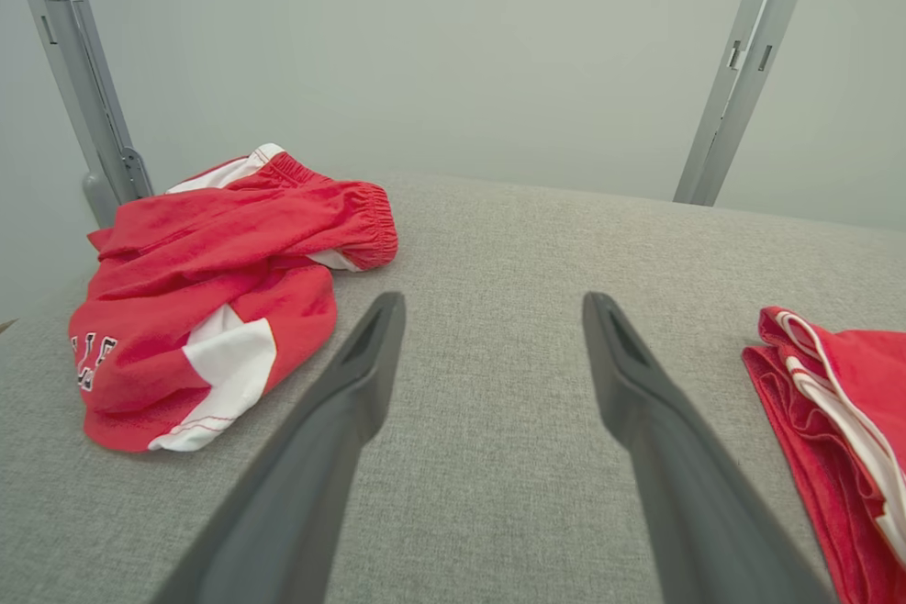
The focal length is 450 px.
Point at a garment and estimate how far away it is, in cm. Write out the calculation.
Location: (202, 318)
Edge pixels: (81, 395), (333, 180)
Size in pixels = sqrt((333 - 81)^2 + (395 - 180)^2) = 331 px
Physical size: about 17.7 cm
Depth = focal length * physical size / size in pixels = 450 * 17.7 / 331 = 24.1 cm
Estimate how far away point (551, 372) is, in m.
0.243
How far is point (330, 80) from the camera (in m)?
0.706
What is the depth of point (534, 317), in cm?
27.7
